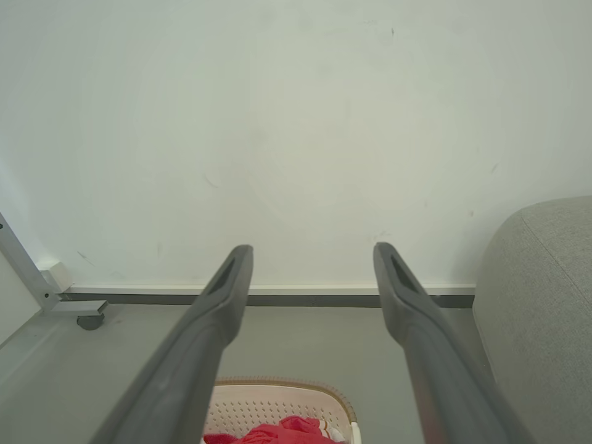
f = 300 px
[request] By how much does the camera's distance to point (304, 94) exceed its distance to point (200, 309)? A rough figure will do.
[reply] approximately 47 centimeters
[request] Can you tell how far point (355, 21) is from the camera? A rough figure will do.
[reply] approximately 49 centimeters
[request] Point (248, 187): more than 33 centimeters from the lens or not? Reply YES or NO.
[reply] YES
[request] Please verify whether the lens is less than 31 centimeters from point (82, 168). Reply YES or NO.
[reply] NO
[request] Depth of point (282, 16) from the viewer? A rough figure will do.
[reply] approximately 52 centimeters
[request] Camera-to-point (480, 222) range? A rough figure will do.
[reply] approximately 58 centimeters
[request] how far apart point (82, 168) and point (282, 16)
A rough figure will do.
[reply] approximately 57 centimeters
